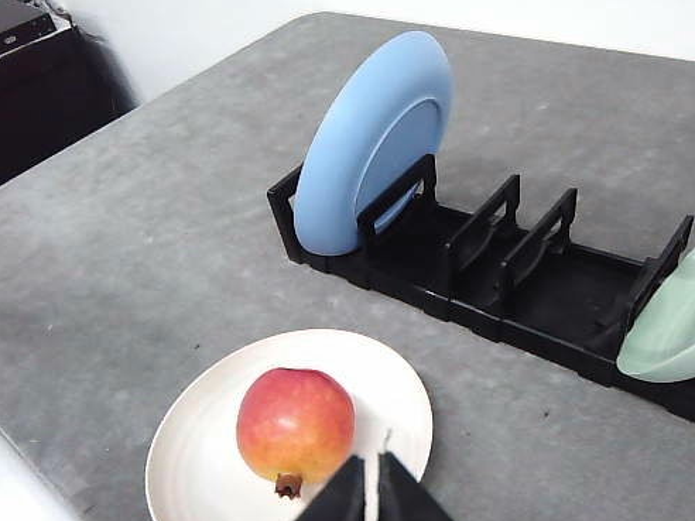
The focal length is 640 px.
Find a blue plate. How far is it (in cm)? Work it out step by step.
Position in the image: (387, 119)
Edges: (297, 234), (442, 52)
Span in pixels = √((442 − 297)² + (234 − 52)²) = 233 px
Physical span ≈ 18.2 cm
Distance from the camera = focal length × physical span ÷ span in pixels = 640 × 18.2 ÷ 233 = 50.0 cm
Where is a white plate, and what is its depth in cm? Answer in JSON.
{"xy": [218, 511], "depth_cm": 42.9}
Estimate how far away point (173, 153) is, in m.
0.822
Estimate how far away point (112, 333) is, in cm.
59.0
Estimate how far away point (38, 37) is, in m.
1.574
